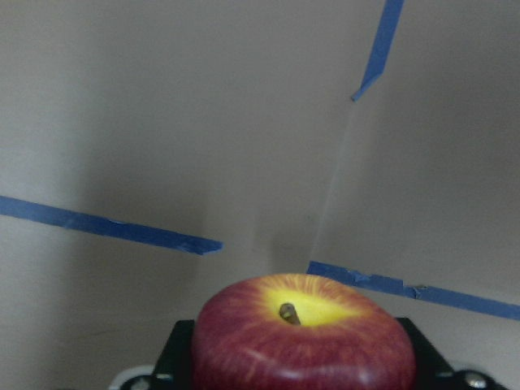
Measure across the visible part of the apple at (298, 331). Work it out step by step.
Actual size ~ 7.5 cm
Edges: (193, 331), (405, 331)
Size in pixels = 405 - 193 = 212 px
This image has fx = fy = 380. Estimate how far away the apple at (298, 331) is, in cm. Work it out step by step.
Depth = focal length * actual size / size in pixels = 380 * 7.5 / 212 = 13.4 cm
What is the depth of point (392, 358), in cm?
12.0
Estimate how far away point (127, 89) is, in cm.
18.0
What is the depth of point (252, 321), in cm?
13.2
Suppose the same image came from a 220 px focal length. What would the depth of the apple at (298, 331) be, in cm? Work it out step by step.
Depth = focal length * actual size / size in pixels = 220 * 7.5 / 212 = 7.8 cm
